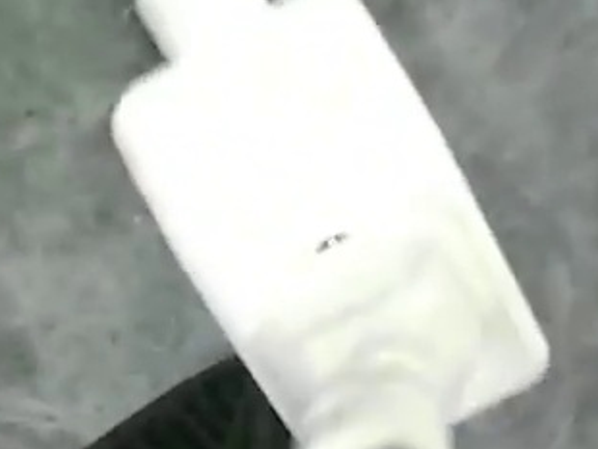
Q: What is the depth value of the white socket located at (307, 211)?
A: 86 mm.
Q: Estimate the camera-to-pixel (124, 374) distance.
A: 109 mm.
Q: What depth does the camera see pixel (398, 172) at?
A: 87 mm.
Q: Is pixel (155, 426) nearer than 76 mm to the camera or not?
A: No.
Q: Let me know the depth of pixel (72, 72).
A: 96 mm.
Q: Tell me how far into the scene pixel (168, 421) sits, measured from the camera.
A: 106 mm.
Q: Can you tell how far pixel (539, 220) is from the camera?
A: 105 mm.
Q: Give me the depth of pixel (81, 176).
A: 100 mm.
